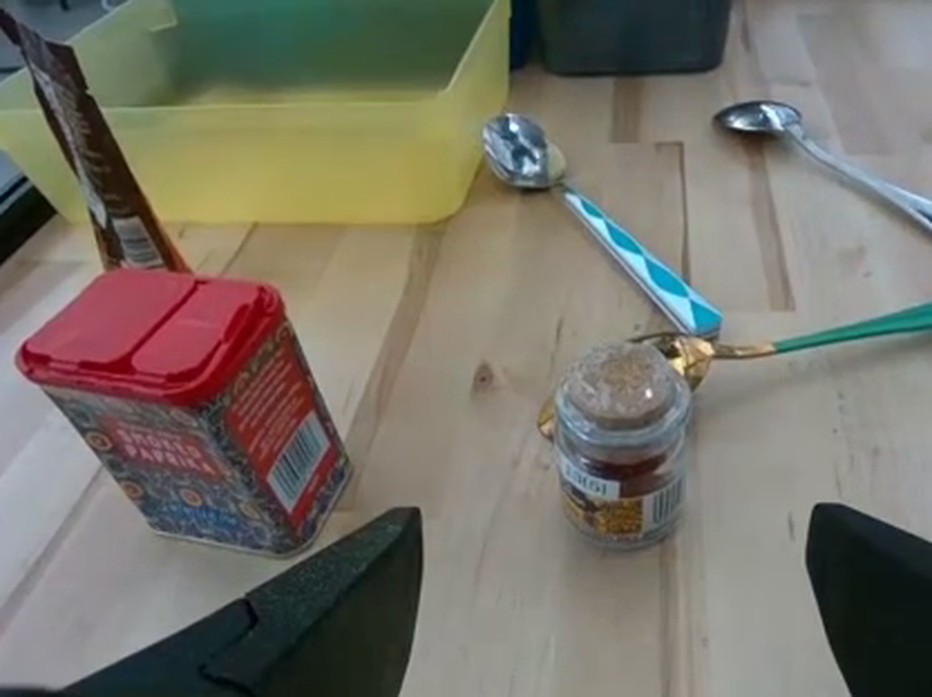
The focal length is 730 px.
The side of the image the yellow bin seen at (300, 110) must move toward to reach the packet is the left.
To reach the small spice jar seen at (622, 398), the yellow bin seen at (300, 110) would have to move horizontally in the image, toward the right.
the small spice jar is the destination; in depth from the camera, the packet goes closer
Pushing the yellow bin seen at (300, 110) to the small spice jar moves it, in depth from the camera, closer
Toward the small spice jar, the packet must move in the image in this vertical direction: down.
